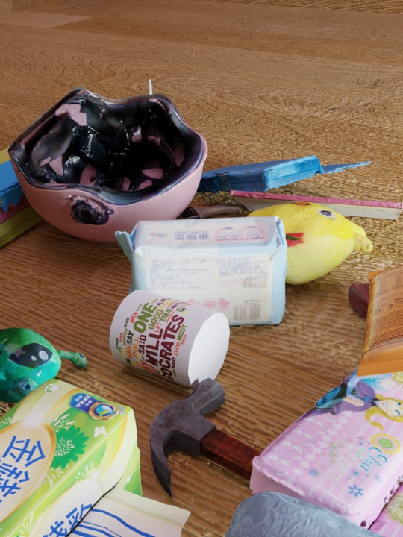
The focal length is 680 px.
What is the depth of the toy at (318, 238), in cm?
82.5
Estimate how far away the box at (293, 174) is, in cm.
98.7
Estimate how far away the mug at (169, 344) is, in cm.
66.8
